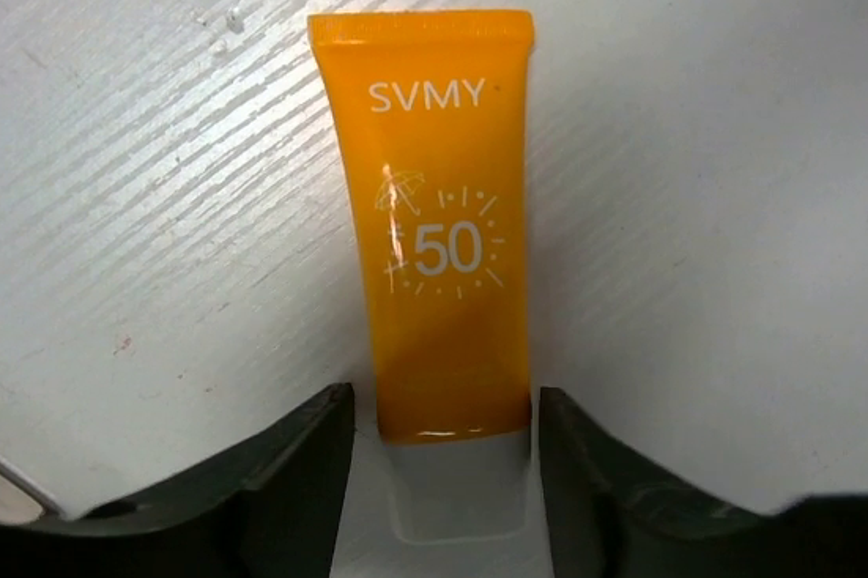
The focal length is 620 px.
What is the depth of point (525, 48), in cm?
12.7
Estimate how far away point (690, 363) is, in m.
0.157
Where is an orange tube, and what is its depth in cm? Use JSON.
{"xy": [441, 230], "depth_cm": 12.6}
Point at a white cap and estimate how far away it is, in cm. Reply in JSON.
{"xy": [459, 490], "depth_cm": 14.1}
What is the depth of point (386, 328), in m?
0.131
